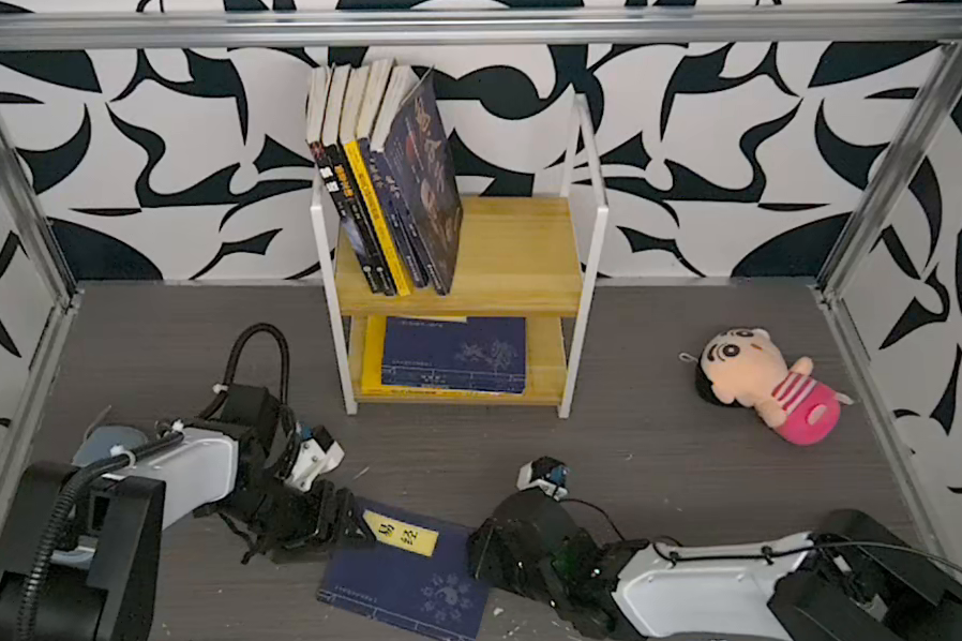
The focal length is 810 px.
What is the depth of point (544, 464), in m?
0.88
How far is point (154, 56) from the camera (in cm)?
100.4
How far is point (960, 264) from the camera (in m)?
1.01
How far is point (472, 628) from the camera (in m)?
0.89
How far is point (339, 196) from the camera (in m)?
0.84
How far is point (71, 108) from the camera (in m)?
1.05
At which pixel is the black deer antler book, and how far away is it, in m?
(364, 224), 0.860 m
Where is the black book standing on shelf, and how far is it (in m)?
(322, 153), 0.798 m
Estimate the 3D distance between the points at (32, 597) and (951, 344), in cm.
105.9
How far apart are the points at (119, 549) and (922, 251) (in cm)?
106.9
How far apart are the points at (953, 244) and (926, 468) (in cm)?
29.7
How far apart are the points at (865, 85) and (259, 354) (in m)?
0.84
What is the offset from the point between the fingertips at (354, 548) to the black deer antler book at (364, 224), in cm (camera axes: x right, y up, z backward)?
1.7, 35.8, 7.0
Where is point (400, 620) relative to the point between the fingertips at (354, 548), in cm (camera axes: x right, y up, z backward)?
5.3, -7.4, 2.8
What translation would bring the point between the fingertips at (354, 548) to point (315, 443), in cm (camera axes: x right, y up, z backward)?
-4.3, 12.2, 1.3
